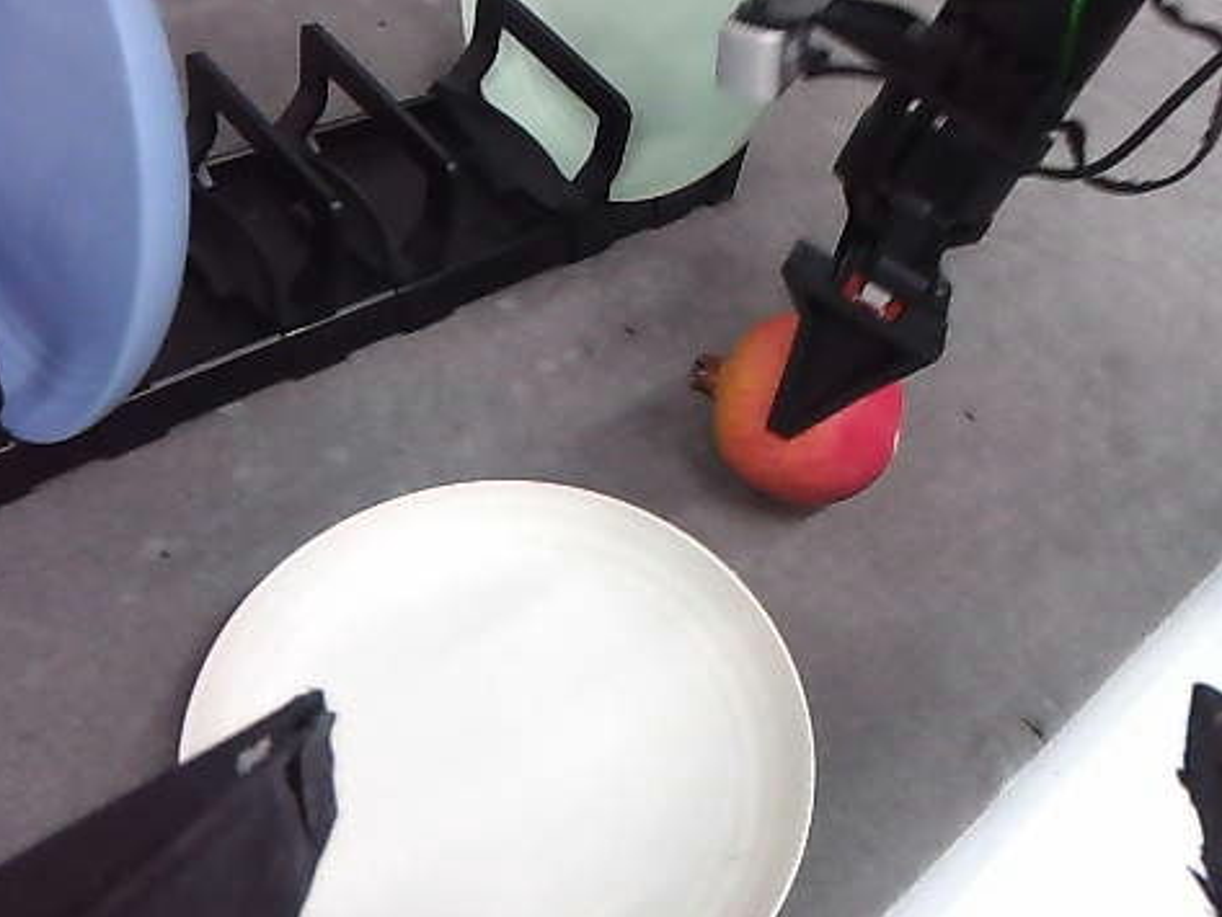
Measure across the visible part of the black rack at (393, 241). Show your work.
Real size ≈ 13.3 cm
Edge pixels: (199, 56), (330, 365)
Size in pixels = √((330 - 199)² + (365 - 56)²) = 336 px
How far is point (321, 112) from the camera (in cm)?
53.1
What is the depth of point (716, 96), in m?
0.543
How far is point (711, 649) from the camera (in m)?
0.447
